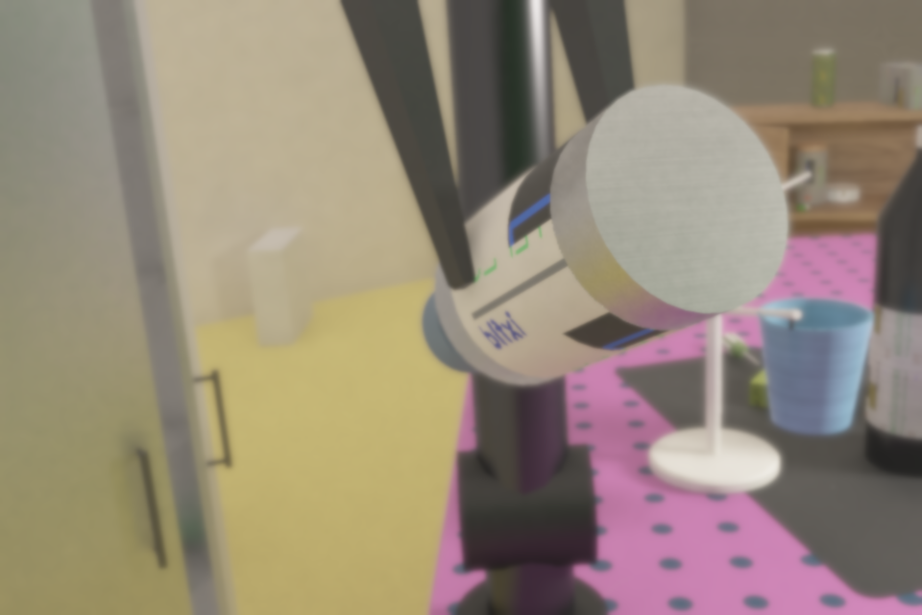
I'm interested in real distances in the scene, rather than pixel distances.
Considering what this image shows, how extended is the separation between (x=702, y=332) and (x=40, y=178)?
2.731 ft

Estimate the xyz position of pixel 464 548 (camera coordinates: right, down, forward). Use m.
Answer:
(0.002, 0.154, 0.645)

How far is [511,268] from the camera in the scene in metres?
0.23

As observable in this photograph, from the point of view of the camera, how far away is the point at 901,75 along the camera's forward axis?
2310mm

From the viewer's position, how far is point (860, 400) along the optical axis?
3.572 ft

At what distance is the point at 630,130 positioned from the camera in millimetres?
205

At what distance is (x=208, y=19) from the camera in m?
4.03

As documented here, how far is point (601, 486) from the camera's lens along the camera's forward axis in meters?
0.94

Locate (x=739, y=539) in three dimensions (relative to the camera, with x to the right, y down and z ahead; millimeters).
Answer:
(231, 193, 834)

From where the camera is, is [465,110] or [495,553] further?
[495,553]

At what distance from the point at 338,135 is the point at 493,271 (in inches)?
167.82

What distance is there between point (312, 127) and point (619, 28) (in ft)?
13.69

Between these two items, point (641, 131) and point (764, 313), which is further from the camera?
point (764, 313)

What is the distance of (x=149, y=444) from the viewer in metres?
1.19

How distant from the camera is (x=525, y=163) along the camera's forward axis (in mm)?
588

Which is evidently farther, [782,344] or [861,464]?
[861,464]

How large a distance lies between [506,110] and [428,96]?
33.6cm
